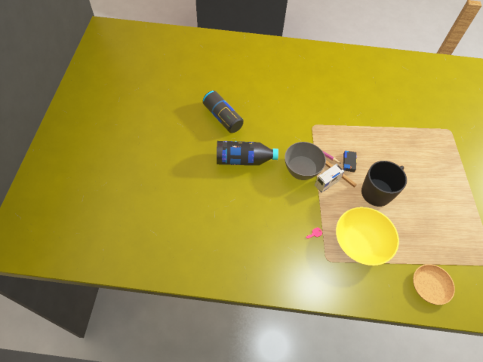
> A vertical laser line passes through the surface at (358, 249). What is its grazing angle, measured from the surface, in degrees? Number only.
89
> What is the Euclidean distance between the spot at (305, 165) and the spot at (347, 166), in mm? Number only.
112
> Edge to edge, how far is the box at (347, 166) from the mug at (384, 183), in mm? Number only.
37
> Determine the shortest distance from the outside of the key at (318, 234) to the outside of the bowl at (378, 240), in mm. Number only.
40
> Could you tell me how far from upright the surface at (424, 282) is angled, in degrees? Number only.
90
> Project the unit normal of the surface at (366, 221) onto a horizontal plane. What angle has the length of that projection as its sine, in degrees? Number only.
40
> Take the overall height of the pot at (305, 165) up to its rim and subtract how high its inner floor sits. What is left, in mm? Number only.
45
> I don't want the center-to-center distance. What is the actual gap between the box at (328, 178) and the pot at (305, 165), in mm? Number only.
6
